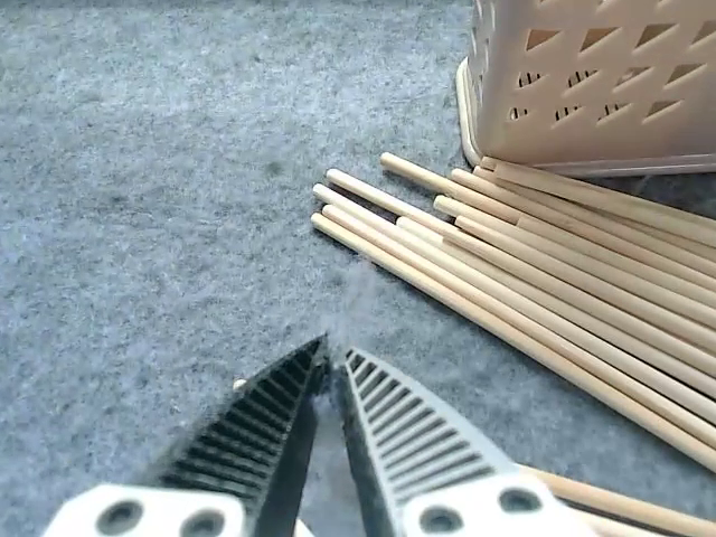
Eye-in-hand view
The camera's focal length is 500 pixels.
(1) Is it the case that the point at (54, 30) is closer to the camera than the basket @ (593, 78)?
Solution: no
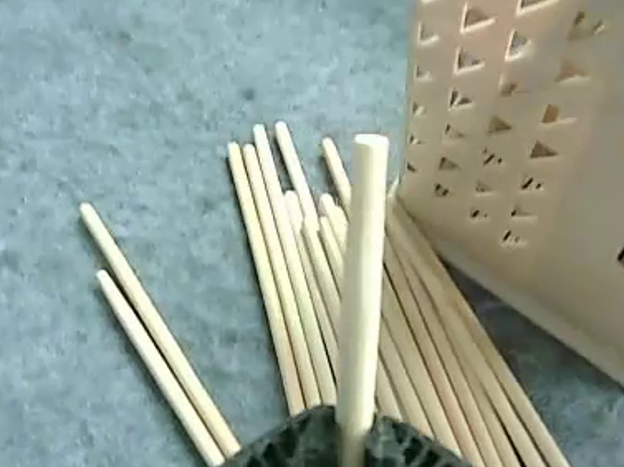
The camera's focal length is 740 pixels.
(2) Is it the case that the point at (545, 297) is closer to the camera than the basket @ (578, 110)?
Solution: no
